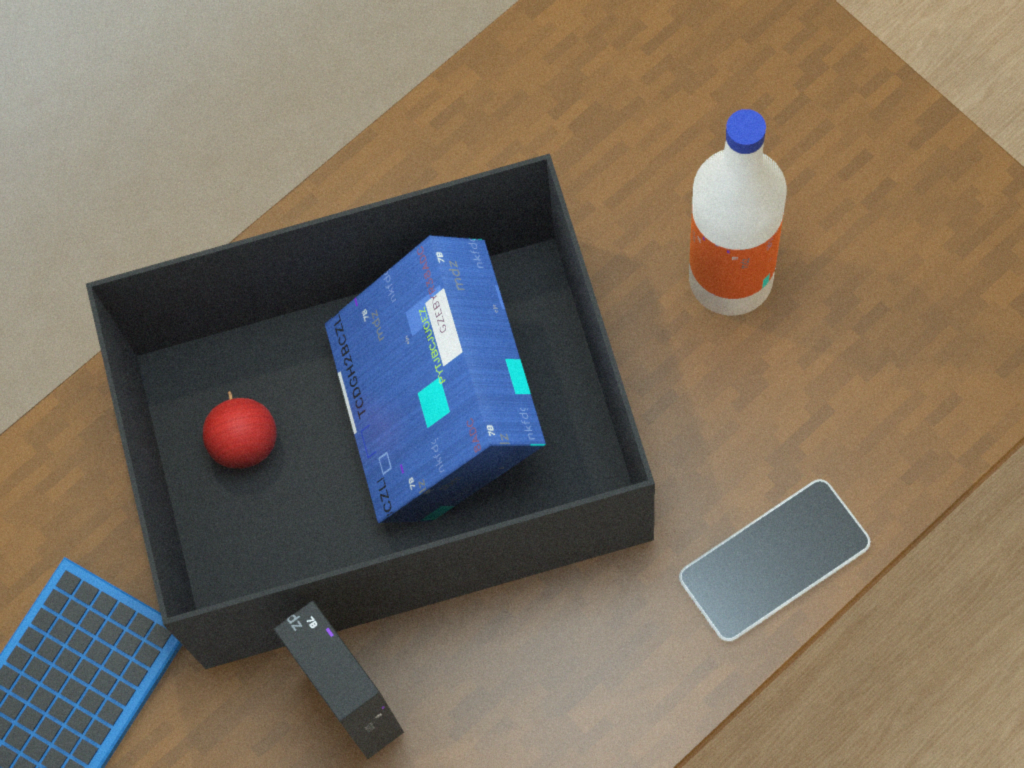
Input: Which is closer: the point at (x=455, y=73), the box seen at (x=339, y=679)? Reply in plain English.
Output: Out of the point at (x=455, y=73) and the box seen at (x=339, y=679), closest to the camera is the box seen at (x=339, y=679).
Input: Depth reading at the phone seen at (x=774, y=560)? Reply in plain English.
Output: From the lens, the phone seen at (x=774, y=560) is about 1.81 metres away.
Input: Please estimate how far the box seen at (x=339, y=679) lies from the phone seen at (x=774, y=560). Reply in plain English.
Output: The real-world distance between the box seen at (x=339, y=679) and the phone seen at (x=774, y=560) is approximately 0.41 metres.
Input: Can you measure the bottle seen at (x=736, y=220) to the point at (x=67, y=213)? Reply in plain English.
Output: The 3D distance between the bottle seen at (x=736, y=220) and the point at (x=67, y=213) comes to 0.89 metres.
Input: which of the point at (x=67, y=213) and the bottle seen at (x=736, y=220) does the camera see from farther away
Reply in plain English.
Output: Measured from the camera, the farther of the point at (x=67, y=213) and the bottle seen at (x=736, y=220) is the point at (x=67, y=213).
Input: how far is the point at (x=455, y=73) from the point at (x=474, y=696) in real life
Reply in plain English.
Output: distance from the point at (x=474, y=696) to the point at (x=455, y=73) is roughly 0.59 metres
Input: How far does the camera sit from the point at (x=474, y=696)? Reply in plain English.
Output: From the viewpoint of this photo, the point at (x=474, y=696) is 1.79 metres away.
Input: Please report the distance between the lens and the point at (x=136, y=351). Reply in plain English.
Output: Looking through the camera, the point at (x=136, y=351) is about 1.90 metres away.
